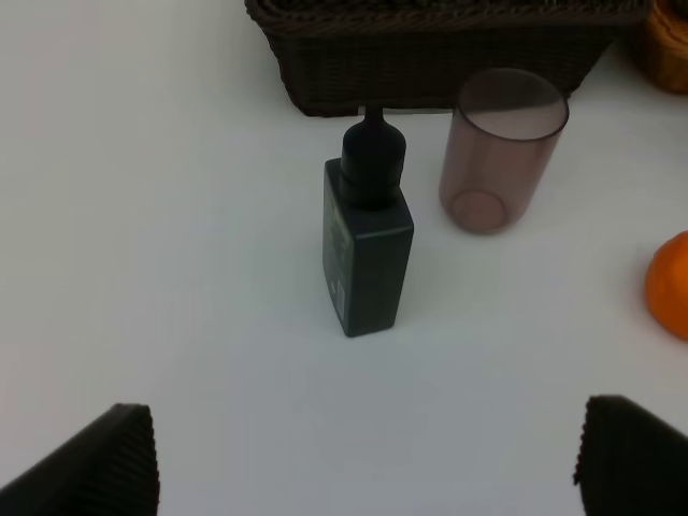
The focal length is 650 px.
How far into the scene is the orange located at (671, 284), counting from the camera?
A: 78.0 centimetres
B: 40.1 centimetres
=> B: 40.1 centimetres
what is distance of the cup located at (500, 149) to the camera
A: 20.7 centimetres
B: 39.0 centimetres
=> B: 39.0 centimetres
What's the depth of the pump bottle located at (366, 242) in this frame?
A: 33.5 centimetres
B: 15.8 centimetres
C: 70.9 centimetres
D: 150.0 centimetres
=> A: 33.5 centimetres
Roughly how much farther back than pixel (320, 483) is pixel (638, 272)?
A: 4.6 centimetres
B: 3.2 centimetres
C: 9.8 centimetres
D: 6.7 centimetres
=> C: 9.8 centimetres
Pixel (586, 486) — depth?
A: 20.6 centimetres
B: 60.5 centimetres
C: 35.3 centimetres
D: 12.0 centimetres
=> D: 12.0 centimetres
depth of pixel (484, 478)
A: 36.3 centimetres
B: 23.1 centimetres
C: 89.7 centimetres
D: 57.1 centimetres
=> A: 36.3 centimetres
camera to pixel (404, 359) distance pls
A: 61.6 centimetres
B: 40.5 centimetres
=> B: 40.5 centimetres
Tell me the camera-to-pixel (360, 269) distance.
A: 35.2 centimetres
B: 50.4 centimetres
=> A: 35.2 centimetres
